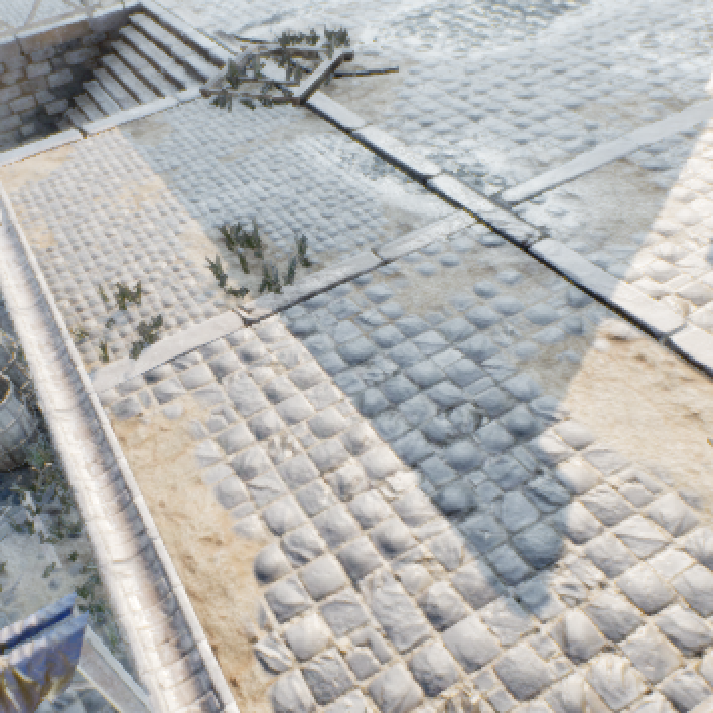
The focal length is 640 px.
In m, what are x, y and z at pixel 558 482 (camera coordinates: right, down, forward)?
(1.26, 0.81, 4.32)

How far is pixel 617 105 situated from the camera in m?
7.81

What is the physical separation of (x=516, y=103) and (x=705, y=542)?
5.69 m

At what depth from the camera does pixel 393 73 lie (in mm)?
8860

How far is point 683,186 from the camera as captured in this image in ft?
21.7

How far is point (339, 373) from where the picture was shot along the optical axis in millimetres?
5046

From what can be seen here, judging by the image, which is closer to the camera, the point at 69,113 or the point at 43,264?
the point at 43,264

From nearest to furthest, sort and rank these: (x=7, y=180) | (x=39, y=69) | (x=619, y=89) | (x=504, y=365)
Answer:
(x=504, y=365) < (x=7, y=180) < (x=619, y=89) < (x=39, y=69)

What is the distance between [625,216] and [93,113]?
9.67 m

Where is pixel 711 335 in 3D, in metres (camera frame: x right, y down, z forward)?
(2.59, -0.15, 5.20)

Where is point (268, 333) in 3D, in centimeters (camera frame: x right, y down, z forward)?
(-77, -19, 540)

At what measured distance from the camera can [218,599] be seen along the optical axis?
3.78 m

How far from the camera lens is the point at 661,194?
6527 millimetres

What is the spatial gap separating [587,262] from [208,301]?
328cm

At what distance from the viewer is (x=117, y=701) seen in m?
4.82

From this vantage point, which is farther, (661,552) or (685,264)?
(685,264)

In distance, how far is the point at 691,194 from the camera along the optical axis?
6497 millimetres

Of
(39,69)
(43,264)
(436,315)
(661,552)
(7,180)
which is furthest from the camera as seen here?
(39,69)

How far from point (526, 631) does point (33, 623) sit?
9.91ft

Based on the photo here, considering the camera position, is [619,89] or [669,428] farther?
[619,89]

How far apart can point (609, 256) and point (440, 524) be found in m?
3.08

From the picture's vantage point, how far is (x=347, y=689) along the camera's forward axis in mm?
3425

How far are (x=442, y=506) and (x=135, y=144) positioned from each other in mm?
6290
